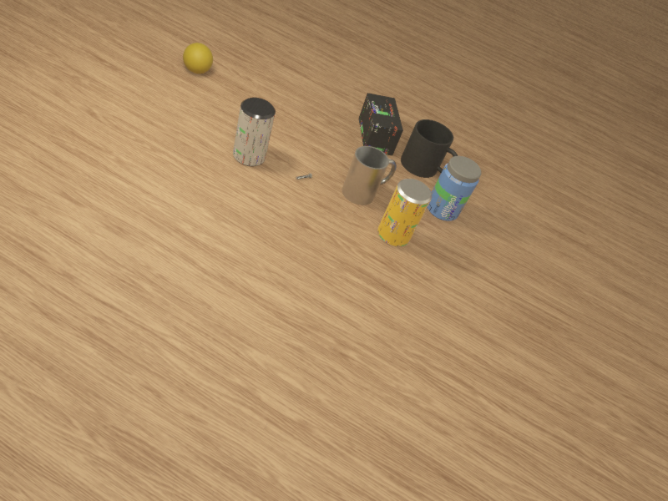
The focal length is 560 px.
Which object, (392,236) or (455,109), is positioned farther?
(455,109)

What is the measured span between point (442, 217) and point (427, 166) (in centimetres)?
13.6

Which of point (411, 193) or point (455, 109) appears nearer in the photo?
point (411, 193)

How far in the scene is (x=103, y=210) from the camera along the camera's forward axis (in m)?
0.948

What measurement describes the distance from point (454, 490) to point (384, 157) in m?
0.613

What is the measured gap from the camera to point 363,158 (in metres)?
1.124

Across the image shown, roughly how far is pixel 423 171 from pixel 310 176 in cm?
26.4

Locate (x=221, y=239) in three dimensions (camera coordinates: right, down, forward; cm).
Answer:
(-19.5, -2.0, 97.4)

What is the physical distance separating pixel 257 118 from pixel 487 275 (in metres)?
0.528

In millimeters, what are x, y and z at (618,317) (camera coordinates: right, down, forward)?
(559, 132, 1105)

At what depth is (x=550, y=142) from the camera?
150.2 centimetres

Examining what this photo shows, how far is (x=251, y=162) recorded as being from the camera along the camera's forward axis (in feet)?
3.638

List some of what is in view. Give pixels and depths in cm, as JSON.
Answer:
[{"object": "box", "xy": [380, 123], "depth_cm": 121.5}, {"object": "jar", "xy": [454, 188], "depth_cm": 109.8}, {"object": "can", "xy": [404, 212], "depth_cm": 100.8}]

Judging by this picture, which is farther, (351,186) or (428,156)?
(428,156)

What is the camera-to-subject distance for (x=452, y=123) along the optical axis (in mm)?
1434

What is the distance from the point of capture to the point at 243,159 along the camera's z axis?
1.104 m

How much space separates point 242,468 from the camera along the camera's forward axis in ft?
2.374

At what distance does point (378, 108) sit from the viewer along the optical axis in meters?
1.254
